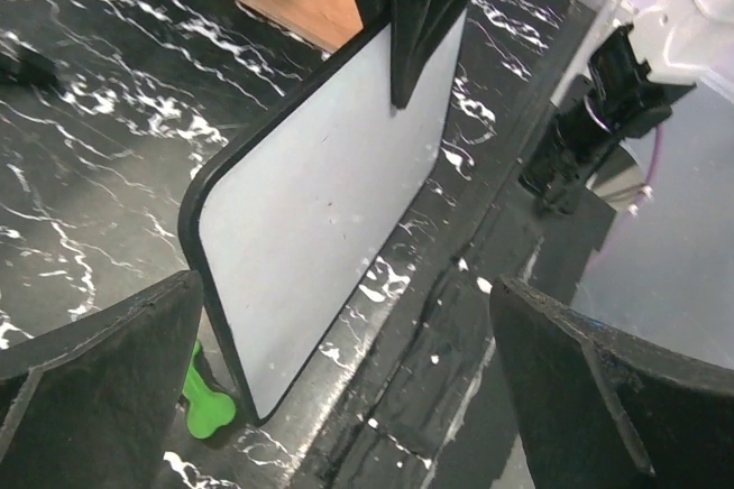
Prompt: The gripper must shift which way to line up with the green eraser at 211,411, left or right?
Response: left

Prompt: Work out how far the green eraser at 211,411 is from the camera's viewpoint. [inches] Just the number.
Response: 14

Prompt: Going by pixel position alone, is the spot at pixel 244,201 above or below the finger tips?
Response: above

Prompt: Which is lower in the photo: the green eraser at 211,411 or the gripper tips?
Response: the green eraser at 211,411

